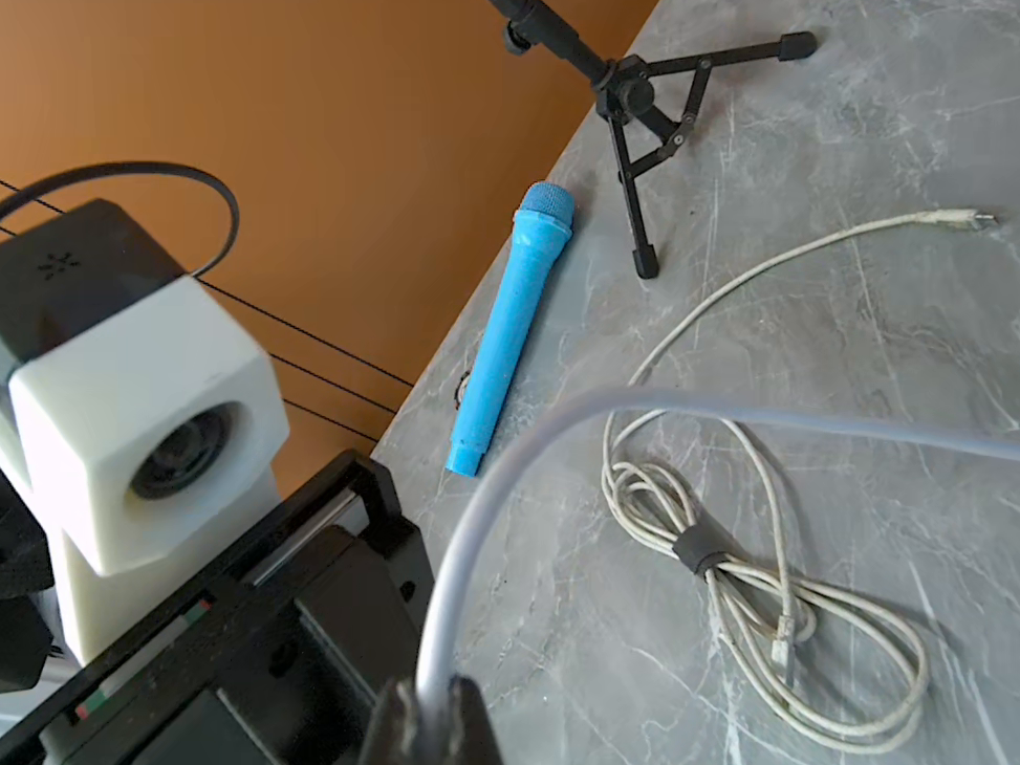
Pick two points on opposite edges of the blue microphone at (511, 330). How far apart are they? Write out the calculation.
Real size ≈ 23.0 cm
Endpoints: (469, 475), (554, 185)
Size in the image = sqrt((554 - 469)^2 + (475 - 185)^2) = 302 px
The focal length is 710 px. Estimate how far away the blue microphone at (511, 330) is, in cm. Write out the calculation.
Depth = focal length * real size / size in the image = 710 * 23.0 / 302 = 54.1 cm
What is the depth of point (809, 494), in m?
0.344
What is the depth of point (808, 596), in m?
0.321
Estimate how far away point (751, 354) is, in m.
0.404
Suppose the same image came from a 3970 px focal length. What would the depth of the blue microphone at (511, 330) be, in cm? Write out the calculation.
Depth = focal length * real size / size in the image = 3970 * 23.0 / 302 = 302.4 cm
